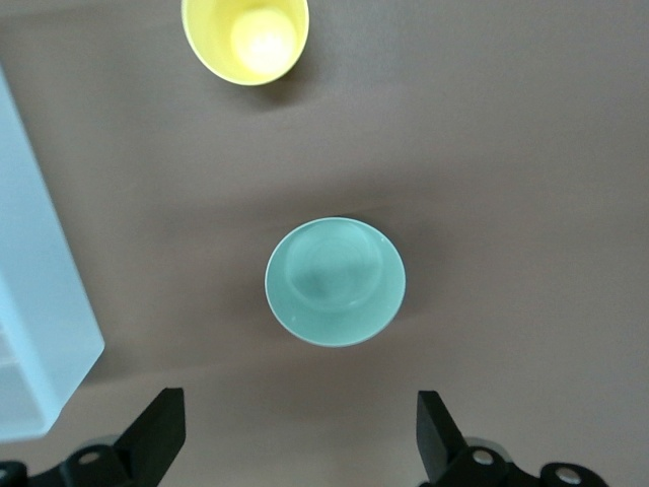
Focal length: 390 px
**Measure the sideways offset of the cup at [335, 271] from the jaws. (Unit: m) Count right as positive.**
+0.017

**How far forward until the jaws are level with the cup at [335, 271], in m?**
0.218

